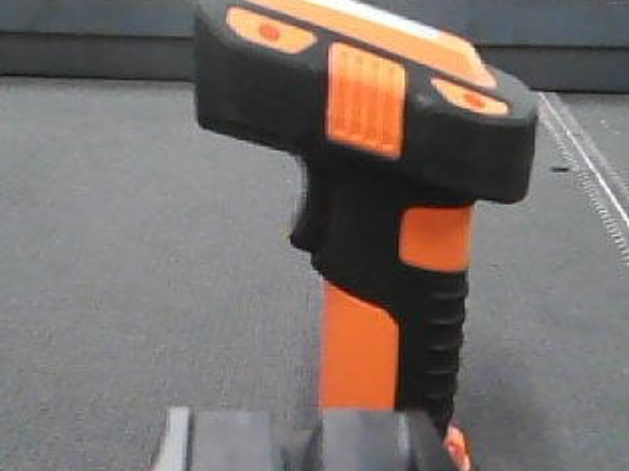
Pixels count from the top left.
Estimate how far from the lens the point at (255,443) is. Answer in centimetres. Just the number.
10.4
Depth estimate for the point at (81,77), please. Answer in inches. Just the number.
35.7
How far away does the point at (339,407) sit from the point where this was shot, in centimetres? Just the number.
31.7
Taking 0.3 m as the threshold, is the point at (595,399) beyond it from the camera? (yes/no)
Yes
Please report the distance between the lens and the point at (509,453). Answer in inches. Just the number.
15.5
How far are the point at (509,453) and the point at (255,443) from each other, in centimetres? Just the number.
30.7
